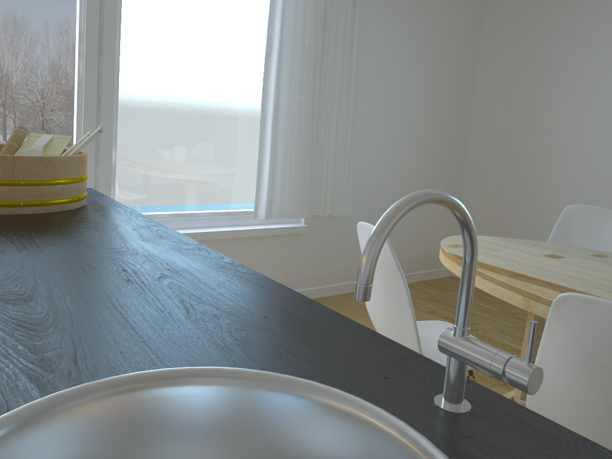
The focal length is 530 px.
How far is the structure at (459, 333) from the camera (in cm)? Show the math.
Opposite edges: (381, 216), (470, 408)
True size ≈ 17.9 cm
Size in pixels = √((470 − 381)² + (408 − 216)²) = 212 px
Distance from the camera = focal length × true size ÷ size in pixels = 530 × 17.9 ÷ 212 = 44.8 cm
